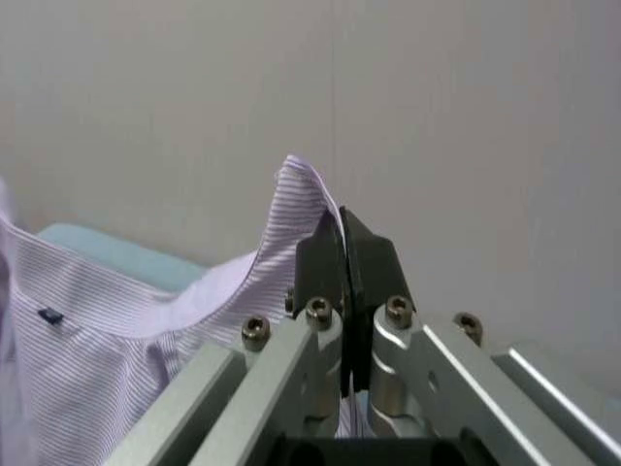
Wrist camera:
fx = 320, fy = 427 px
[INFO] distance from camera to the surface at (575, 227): 49.8 centimeters
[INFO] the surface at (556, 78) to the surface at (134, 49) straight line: 100.3 centimeters
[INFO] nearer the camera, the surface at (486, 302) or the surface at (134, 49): The surface at (486, 302)
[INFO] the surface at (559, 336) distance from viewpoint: 54.7 centimeters
